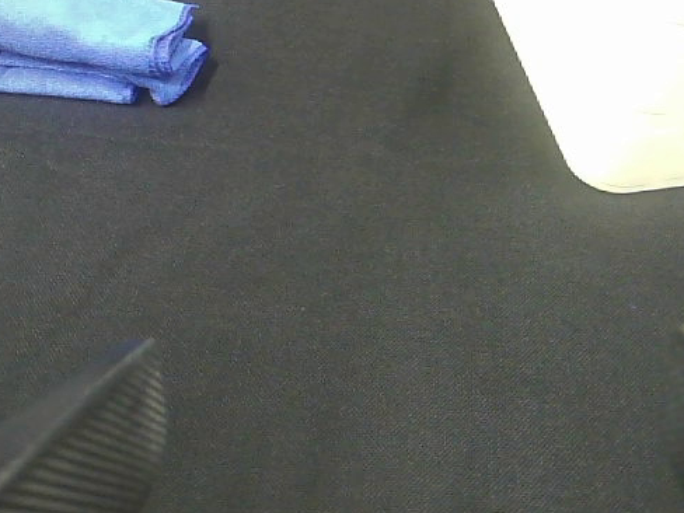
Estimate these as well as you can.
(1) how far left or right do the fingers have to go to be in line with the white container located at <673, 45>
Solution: 13.9 cm right
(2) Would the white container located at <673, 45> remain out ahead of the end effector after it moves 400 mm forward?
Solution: no
